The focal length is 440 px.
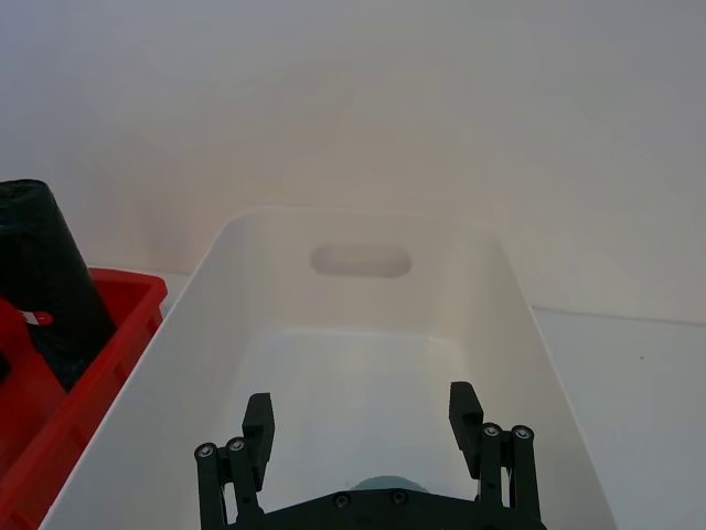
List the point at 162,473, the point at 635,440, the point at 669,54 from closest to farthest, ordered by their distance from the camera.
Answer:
the point at 162,473 < the point at 669,54 < the point at 635,440

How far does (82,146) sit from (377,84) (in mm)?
266

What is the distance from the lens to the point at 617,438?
303 millimetres

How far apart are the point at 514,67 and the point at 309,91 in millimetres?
146

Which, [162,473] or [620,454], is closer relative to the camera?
[162,473]

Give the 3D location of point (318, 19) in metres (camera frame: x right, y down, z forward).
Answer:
(-0.023, -0.169, 0.296)

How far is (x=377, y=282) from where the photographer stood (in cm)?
35.0

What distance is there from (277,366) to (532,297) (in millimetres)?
244

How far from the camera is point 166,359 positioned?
22.4 centimetres

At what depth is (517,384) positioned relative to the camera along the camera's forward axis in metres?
0.240

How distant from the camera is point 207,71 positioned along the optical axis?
327 millimetres

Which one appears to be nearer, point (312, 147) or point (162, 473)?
point (162, 473)

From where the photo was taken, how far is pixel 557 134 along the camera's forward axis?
12.44 inches

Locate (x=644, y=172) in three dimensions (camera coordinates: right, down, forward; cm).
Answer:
(22.0, -6.9, 32.2)

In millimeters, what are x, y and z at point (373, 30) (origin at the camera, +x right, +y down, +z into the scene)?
(15, -161, 295)

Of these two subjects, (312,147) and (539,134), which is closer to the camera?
(539,134)

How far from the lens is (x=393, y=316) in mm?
364

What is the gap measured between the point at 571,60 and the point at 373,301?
223 millimetres

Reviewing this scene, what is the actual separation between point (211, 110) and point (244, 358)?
0.198 m

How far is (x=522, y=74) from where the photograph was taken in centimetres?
29.7

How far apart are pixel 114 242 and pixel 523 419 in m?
0.409

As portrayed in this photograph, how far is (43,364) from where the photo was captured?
13.66 inches

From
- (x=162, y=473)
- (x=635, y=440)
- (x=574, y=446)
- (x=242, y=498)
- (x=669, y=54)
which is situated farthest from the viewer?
(x=635, y=440)
